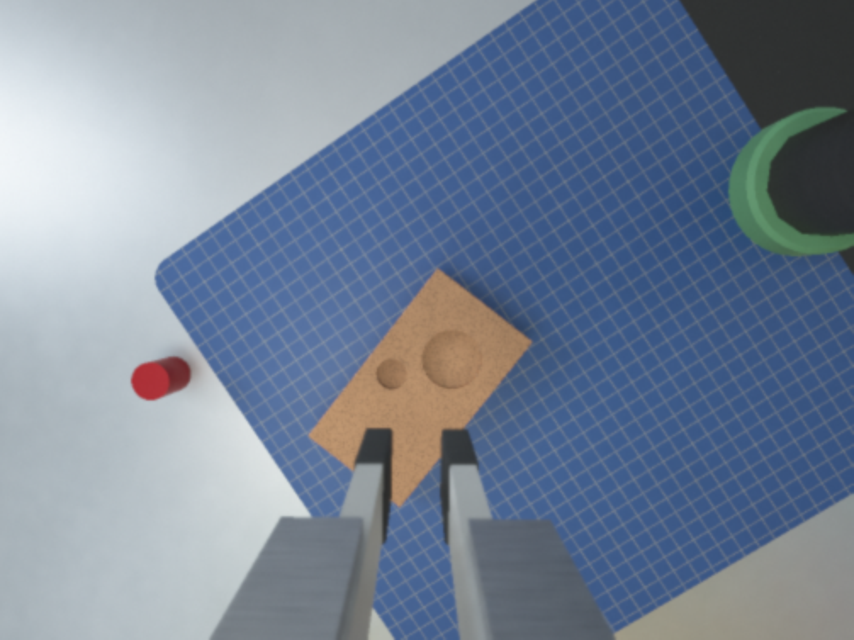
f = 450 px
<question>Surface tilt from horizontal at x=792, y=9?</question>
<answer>around 0°</answer>
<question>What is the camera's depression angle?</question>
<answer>around 86°</answer>
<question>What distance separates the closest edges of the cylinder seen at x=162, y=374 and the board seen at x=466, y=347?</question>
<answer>around 3.8 inches</answer>
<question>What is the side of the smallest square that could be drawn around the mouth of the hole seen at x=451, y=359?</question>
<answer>around 1.5 inches</answer>
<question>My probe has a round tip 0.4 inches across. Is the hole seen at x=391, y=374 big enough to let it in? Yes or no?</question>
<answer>yes</answer>
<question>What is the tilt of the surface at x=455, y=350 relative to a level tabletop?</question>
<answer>around 0°</answer>
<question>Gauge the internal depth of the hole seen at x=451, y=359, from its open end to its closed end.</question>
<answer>around 0.2 inches</answer>
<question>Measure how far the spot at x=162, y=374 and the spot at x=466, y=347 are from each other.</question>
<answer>around 7.9 inches</answer>
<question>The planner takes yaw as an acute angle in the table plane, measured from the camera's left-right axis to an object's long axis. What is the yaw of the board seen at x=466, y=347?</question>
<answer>around 52°</answer>
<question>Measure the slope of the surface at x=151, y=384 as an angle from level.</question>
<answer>around 0°</answer>
